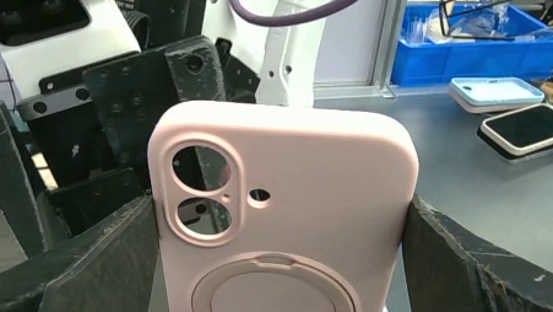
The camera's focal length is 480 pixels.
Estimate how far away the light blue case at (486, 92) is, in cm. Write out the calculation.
True size ≈ 15.5 cm
Edge pixels: (456, 92), (542, 92)
Apparent size = 542 − 456 = 86 px
Distance = focal length × true size / apparent size = 480 × 15.5 / 86 = 86.5 cm
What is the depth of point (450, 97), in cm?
87.1
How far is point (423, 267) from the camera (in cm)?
12.0
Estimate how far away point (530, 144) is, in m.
0.704
